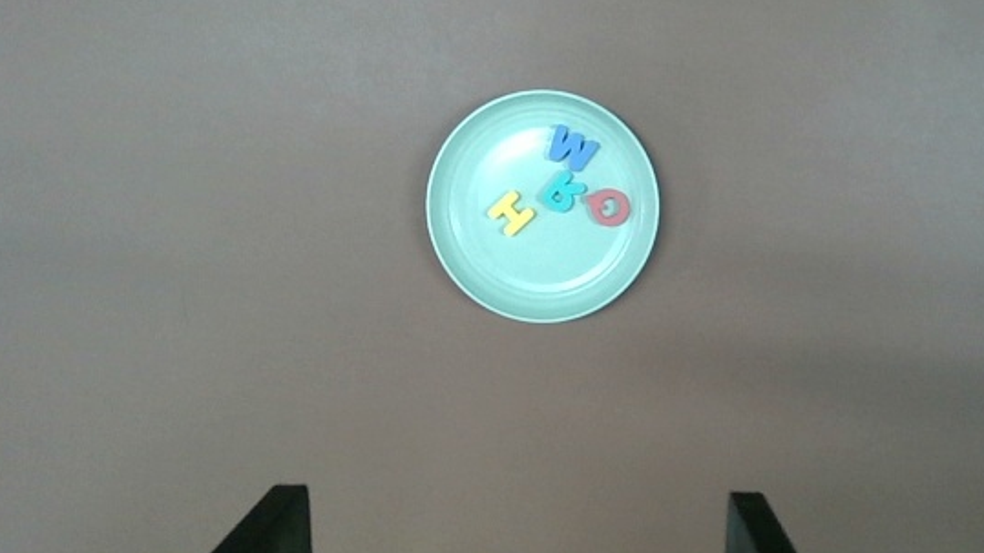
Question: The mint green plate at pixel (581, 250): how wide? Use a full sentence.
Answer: The real-world width of the mint green plate at pixel (581, 250) is close to 7.8 inches.

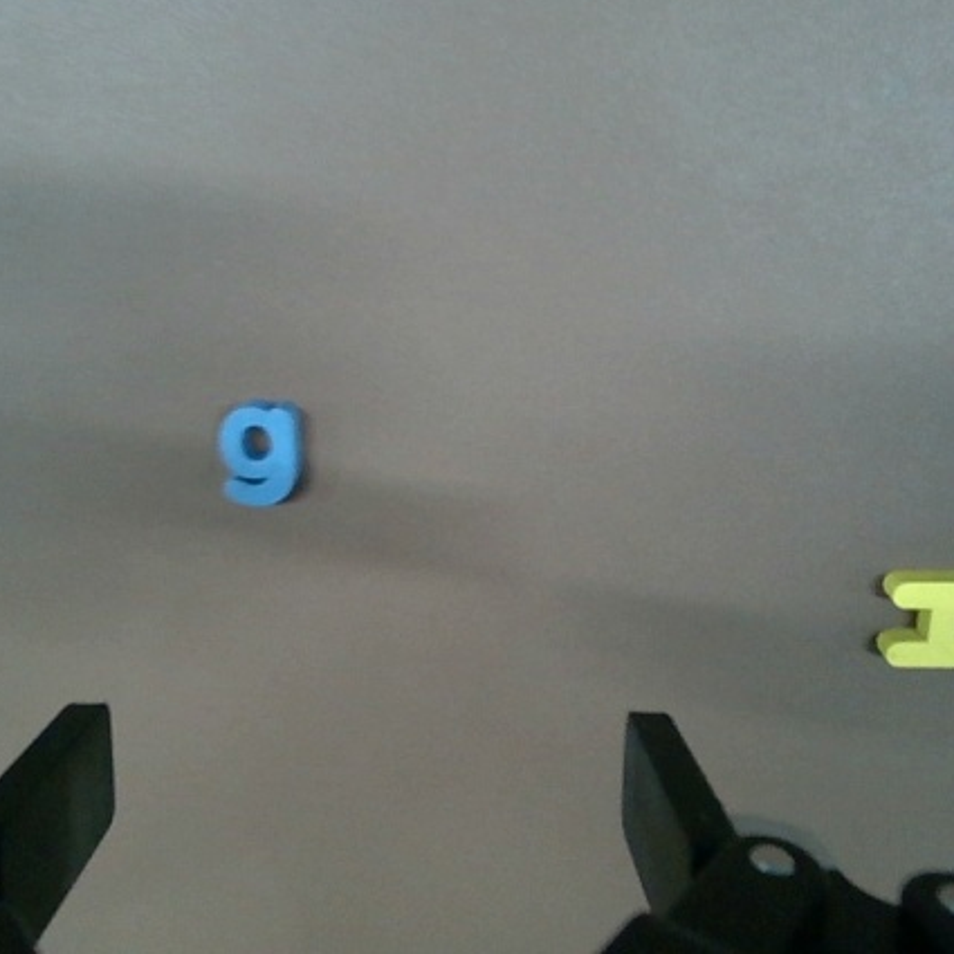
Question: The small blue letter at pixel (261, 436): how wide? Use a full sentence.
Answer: The real-world width of the small blue letter at pixel (261, 436) is close to 1.0 inches.

